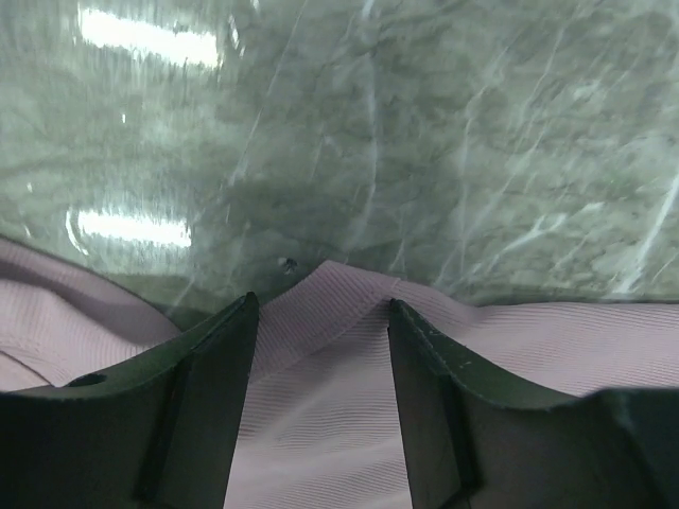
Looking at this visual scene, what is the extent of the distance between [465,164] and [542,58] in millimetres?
41

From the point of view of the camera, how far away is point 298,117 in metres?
0.132

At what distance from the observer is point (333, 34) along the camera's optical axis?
12.3 cm

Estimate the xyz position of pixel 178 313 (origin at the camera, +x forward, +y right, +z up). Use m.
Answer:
(0.153, -0.059, -0.021)

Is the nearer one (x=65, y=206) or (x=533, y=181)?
(x=65, y=206)

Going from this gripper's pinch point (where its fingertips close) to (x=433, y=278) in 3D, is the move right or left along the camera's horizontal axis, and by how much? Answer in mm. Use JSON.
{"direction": "right", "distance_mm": 43}

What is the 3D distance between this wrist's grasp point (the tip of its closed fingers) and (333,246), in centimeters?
2.2

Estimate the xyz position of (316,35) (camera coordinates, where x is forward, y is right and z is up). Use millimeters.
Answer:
(123, -6, 66)

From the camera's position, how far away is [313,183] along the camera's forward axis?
0.462 ft

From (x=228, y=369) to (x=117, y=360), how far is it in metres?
0.051

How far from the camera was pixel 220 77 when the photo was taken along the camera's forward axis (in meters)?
0.124

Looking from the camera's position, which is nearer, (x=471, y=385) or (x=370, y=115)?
(x=471, y=385)

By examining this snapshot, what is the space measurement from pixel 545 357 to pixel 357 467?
0.101m

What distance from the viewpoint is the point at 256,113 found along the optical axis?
129 mm

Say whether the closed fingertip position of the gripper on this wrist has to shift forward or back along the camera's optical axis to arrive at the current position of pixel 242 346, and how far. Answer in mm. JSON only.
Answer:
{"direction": "back", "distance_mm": 20}

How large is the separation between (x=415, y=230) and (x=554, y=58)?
0.073 metres

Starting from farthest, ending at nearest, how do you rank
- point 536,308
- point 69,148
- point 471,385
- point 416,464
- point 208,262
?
1. point 536,308
2. point 208,262
3. point 69,148
4. point 416,464
5. point 471,385

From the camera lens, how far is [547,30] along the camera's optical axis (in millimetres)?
132

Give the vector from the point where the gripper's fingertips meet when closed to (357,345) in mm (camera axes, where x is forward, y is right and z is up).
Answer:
(14, 13, -17)

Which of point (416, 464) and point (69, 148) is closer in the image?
point (416, 464)

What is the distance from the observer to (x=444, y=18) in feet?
0.414

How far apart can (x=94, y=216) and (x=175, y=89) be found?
4.9cm

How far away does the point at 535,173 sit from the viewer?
151 mm

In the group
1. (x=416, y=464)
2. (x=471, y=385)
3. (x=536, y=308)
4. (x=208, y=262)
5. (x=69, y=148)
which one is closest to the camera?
(x=471, y=385)

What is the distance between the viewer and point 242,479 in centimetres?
18.5

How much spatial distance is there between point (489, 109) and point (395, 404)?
12.4 cm

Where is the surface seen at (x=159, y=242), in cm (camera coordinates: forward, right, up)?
(14.1, -6.1, 0.5)
